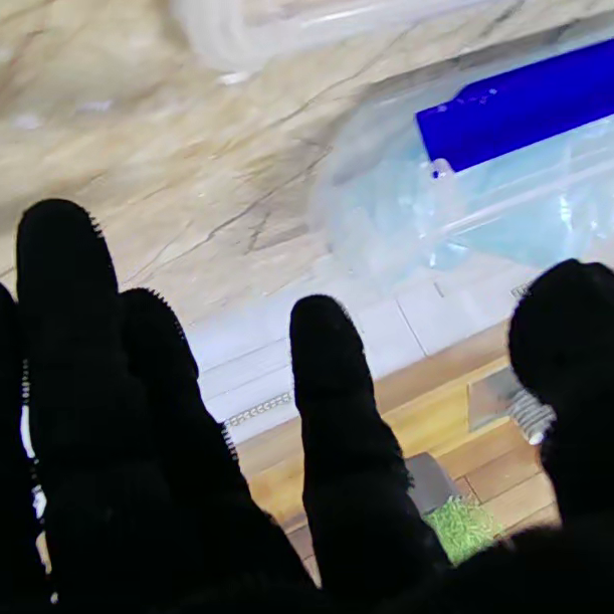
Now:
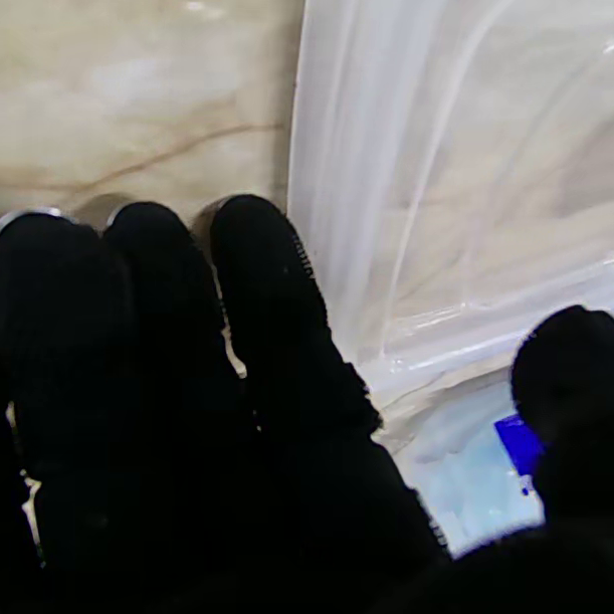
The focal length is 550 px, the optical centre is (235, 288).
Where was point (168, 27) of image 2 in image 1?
out of view
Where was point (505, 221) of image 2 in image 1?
out of view
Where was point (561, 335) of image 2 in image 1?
on the gripper
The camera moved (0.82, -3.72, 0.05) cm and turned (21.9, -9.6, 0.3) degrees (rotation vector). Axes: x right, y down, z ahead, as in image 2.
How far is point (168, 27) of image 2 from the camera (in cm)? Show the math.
Match in image 1: out of view, so can't triangulate
Estimated depth: about 8.2 cm
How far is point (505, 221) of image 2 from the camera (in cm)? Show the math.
Match in image 1: out of view, so can't triangulate
Estimated depth: about 14.9 cm
